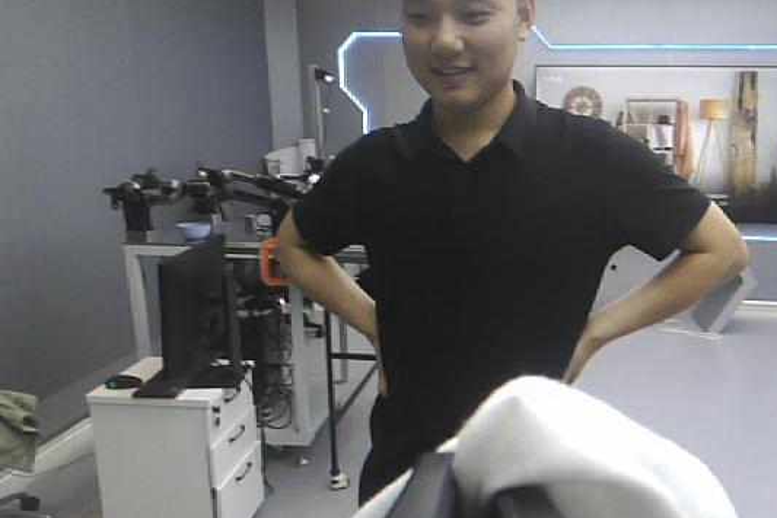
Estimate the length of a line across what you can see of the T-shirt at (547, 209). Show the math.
True size: about 46.4 cm
Endpoints: (376, 303), (652, 153)
Size in the image = sqrt((652 - 376)^2 + (303 - 153)^2) = 314 px
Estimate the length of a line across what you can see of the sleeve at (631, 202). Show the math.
True size: about 11.3 cm
Endpoints: (611, 227), (663, 164)
Size in the image = sqrt((663 - 611)^2 + (227 - 164)^2) = 82 px
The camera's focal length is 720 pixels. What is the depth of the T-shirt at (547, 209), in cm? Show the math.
Distance = focal length * true size / size in the image = 720 * 46.4 / 314 = 106.4 cm
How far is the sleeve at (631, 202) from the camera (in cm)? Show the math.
Distance = focal length * true size / size in the image = 720 * 11.3 / 82 = 99.2 cm
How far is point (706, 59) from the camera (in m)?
5.186
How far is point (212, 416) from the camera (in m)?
2.319
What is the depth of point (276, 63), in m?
5.559
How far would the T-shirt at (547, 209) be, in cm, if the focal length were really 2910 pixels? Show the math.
Distance = focal length * true size / size in the image = 2910 * 46.4 / 314 = 430.0 cm
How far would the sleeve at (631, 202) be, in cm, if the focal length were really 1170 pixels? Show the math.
Distance = focal length * true size / size in the image = 1170 * 11.3 / 82 = 161.2 cm
